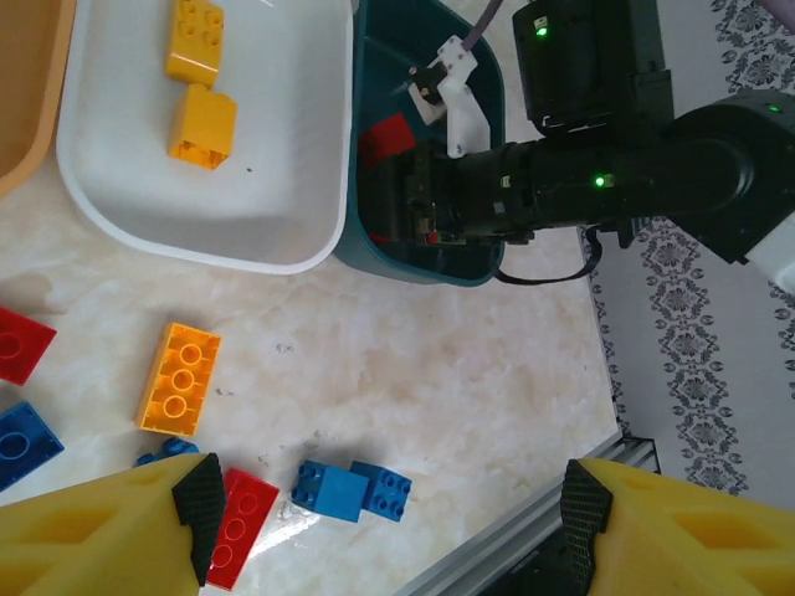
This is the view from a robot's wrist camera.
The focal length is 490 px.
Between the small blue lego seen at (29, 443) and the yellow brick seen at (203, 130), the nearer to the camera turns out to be the small blue lego.
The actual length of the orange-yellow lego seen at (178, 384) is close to 6 cm.
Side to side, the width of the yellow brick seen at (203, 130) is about 4 cm.
